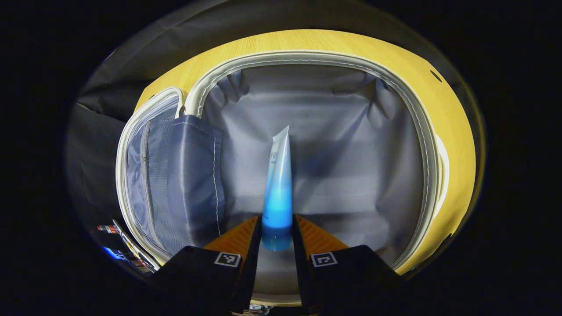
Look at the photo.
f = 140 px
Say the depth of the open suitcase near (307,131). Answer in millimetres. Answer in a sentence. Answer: Measured from the camera, the open suitcase near (307,131) is 145 millimetres away.
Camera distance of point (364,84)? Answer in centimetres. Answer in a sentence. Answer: The distance between the lens and point (364,84) is 11.3 centimetres.
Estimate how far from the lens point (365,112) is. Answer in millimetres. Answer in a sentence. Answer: Looking through the camera, point (365,112) is about 137 millimetres away.
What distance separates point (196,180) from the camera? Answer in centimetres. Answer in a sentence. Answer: From the viewpoint of this photo, point (196,180) is 10.6 centimetres away.
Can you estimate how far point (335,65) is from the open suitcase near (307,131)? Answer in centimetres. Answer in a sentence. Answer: The estimated distance from point (335,65) to the open suitcase near (307,131) is 9.0 centimetres.
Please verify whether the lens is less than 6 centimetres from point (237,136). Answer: no
